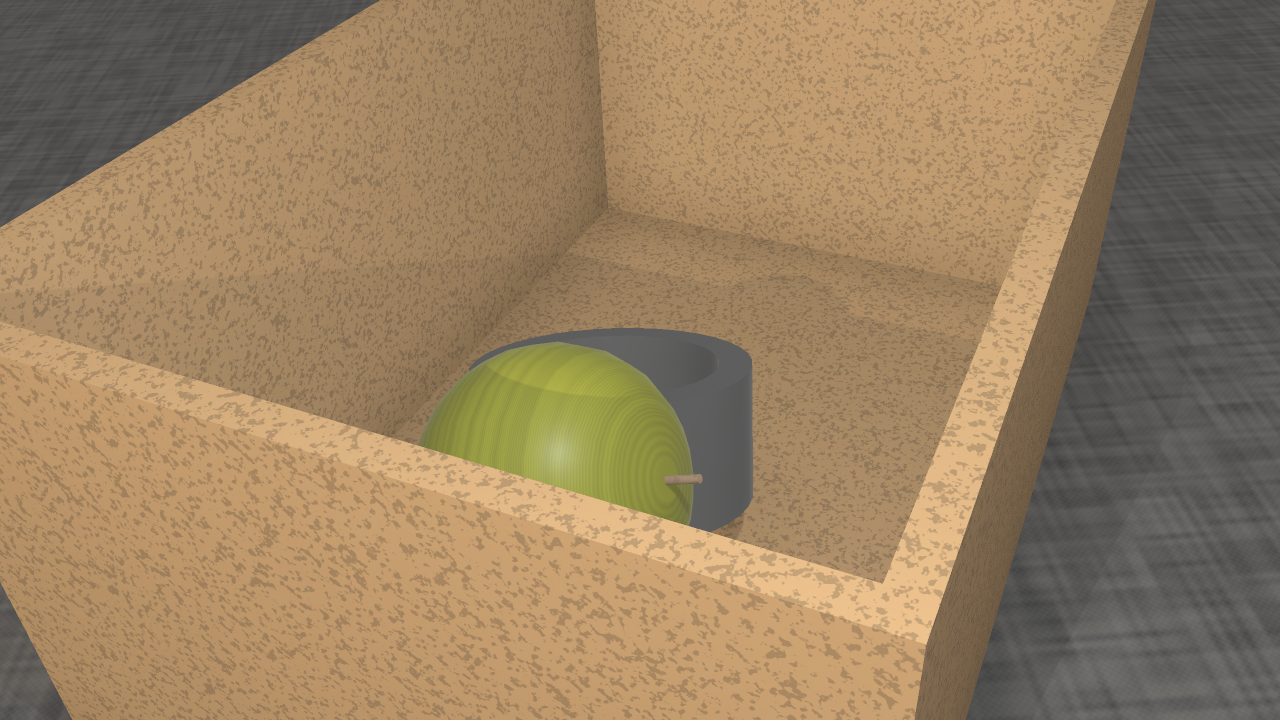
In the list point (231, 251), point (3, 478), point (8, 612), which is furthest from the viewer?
point (8, 612)

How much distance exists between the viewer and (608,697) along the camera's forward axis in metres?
0.246

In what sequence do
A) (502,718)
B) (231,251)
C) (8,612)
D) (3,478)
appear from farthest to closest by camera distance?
1. (8,612)
2. (231,251)
3. (3,478)
4. (502,718)

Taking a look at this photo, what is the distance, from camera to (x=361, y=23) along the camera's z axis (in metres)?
0.429

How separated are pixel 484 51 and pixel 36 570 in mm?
272

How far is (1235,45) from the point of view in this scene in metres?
0.796

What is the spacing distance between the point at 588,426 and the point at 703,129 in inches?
12.75

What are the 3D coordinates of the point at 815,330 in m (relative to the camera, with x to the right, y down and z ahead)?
(0.081, -0.014, 0.553)

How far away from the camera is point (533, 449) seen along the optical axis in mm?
301

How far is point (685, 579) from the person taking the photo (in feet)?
0.702

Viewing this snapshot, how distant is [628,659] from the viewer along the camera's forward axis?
0.773 ft

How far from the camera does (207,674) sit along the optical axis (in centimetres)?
32.3

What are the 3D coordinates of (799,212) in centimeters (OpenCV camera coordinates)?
(8.0, -7.4, 60.1)

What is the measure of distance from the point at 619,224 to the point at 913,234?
0.505ft

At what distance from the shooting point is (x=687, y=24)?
1.865ft

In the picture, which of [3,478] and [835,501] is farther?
[835,501]

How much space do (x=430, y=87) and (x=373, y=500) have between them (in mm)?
268

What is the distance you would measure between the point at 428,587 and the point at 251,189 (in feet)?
0.631

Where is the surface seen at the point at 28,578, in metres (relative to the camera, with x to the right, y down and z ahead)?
(-0.172, 0.061, 0.337)

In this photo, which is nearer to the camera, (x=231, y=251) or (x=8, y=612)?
(x=231, y=251)

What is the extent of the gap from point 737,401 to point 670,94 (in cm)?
24.5

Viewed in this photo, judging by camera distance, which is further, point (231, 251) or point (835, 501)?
point (835, 501)

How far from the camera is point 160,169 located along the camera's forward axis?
0.354 m
